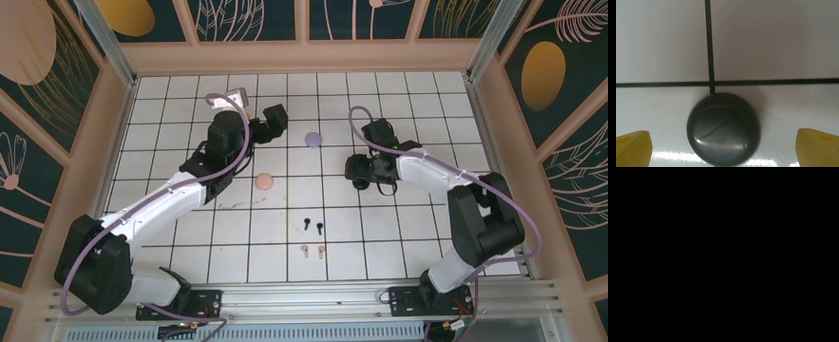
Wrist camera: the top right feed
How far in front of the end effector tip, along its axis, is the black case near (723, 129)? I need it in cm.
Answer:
Roughly 2.3 centimeters.
